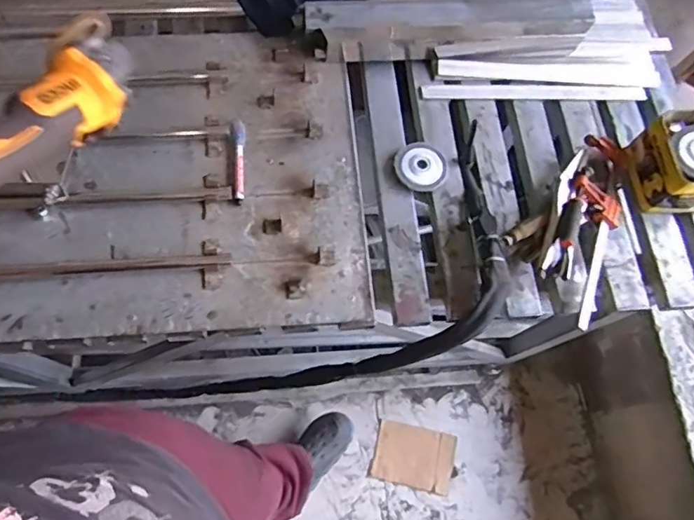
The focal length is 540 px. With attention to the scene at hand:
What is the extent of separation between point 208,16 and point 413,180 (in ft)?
1.356

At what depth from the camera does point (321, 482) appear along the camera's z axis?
1450 mm

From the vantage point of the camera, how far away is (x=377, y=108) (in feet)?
2.760

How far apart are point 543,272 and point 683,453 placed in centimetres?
81.8

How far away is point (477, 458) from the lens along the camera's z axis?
1500 millimetres

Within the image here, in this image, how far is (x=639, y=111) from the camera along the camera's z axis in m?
0.868

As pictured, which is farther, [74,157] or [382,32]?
[382,32]

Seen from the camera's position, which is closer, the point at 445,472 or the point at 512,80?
the point at 512,80

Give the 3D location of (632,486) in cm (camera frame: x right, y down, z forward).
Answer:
(71.1, 56.8, 139.4)

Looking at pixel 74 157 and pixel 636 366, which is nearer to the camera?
pixel 74 157

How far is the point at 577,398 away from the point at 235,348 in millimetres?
987

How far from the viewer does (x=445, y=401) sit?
1552 millimetres

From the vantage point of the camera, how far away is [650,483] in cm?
134.4

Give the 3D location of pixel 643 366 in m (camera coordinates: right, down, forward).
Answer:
(0.717, 0.259, 1.359)

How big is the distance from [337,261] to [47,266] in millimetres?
386

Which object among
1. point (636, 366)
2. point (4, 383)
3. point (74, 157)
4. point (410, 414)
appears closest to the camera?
point (74, 157)

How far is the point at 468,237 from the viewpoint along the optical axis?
77.2 cm

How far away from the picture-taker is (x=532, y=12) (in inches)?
32.42

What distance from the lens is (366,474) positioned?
1.465m

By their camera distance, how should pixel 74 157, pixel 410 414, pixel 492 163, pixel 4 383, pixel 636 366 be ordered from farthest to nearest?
pixel 410 414 → pixel 636 366 → pixel 4 383 → pixel 492 163 → pixel 74 157

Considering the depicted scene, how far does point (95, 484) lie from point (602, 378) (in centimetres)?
139.5

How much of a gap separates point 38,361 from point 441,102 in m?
1.106

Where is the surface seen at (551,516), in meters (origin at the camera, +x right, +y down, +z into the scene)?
(0.552, 0.698, 1.502)
